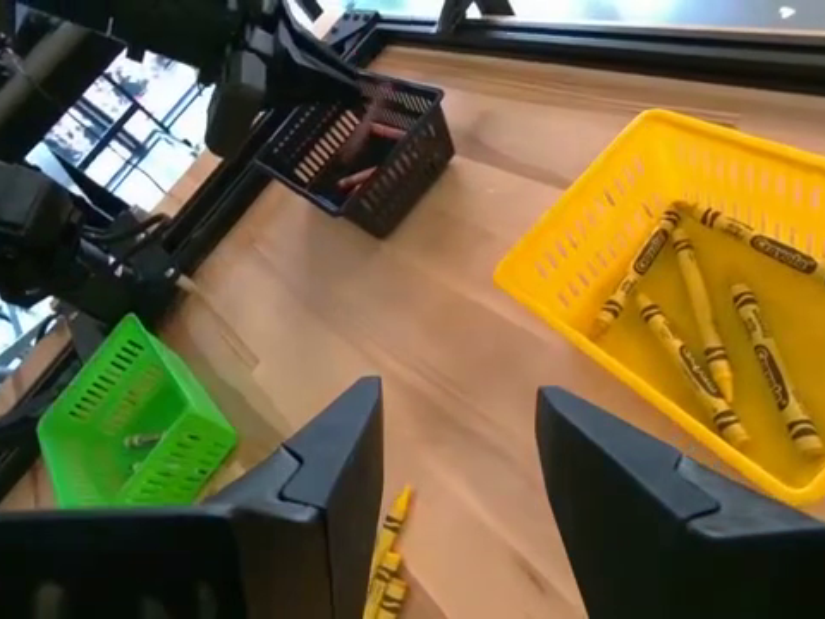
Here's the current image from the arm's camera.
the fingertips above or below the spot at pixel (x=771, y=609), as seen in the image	Above.
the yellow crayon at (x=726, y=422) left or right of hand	Right.
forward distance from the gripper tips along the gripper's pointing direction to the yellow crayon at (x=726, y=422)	9.8 centimeters.
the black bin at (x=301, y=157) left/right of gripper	Left.
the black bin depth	48.3 centimeters.
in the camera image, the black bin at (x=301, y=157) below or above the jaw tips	Above.
